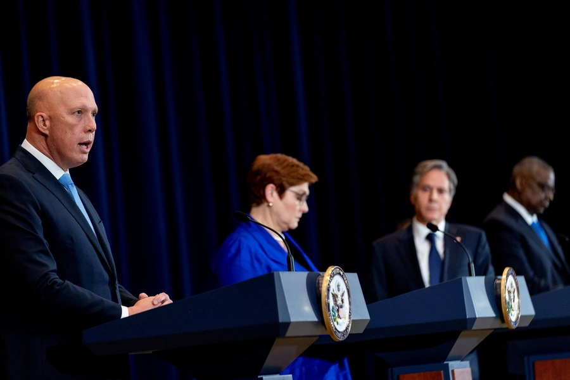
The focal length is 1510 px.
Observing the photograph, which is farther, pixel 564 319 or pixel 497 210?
pixel 497 210

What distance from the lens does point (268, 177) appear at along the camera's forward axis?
6.27 metres

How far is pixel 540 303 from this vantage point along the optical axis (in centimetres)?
591

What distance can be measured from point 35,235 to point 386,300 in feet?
5.09

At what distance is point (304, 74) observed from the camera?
9750mm

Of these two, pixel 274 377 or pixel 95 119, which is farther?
pixel 95 119

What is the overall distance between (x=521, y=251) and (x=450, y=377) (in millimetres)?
3537

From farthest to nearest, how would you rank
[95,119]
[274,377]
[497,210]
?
[497,210] → [95,119] → [274,377]

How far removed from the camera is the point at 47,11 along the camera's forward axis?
7098 mm

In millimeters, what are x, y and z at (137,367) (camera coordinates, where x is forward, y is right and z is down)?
(7285, -708, 855)

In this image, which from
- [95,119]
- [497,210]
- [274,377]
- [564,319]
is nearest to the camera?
[274,377]

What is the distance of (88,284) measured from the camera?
4.10 metres

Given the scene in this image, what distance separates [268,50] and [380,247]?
74.5 inches

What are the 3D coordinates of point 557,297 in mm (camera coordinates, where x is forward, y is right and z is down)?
(5879, 1059, 419)

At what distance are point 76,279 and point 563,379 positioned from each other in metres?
2.46

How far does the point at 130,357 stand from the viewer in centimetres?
725

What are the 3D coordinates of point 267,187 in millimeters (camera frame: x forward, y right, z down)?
(6270, -72, -9)

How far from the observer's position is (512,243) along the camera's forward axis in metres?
8.46

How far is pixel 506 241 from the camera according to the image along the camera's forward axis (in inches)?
334

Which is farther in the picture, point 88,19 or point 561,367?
point 88,19

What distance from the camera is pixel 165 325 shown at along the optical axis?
3617 millimetres

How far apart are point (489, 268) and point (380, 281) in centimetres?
55

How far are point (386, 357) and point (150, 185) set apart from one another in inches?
101
